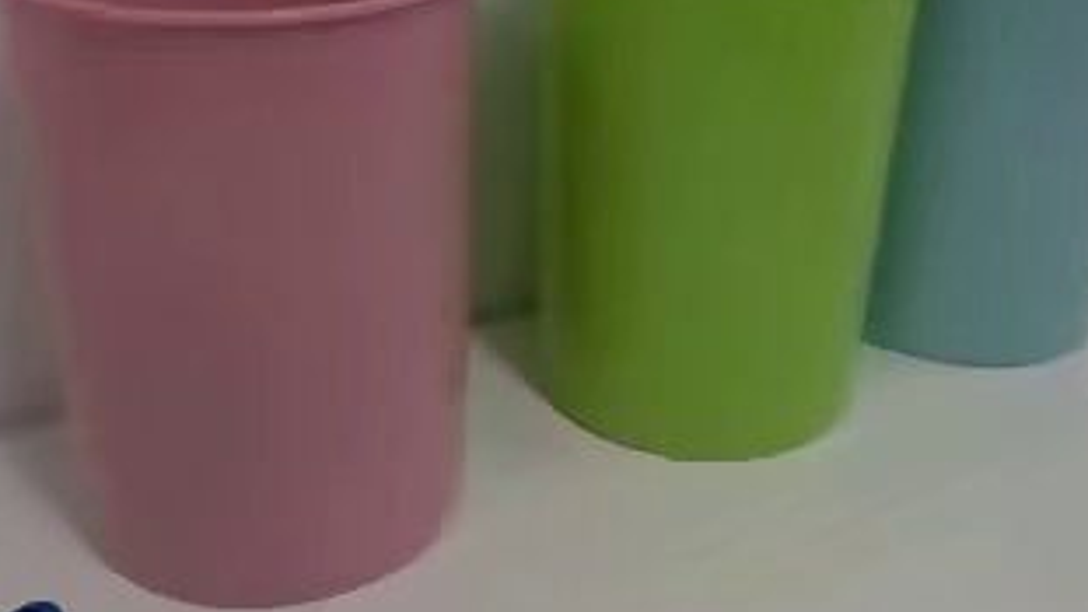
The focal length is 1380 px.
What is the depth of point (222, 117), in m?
0.413
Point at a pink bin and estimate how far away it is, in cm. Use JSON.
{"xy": [246, 246], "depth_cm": 43.6}
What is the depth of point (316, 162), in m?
0.430
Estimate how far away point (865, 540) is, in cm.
55.0
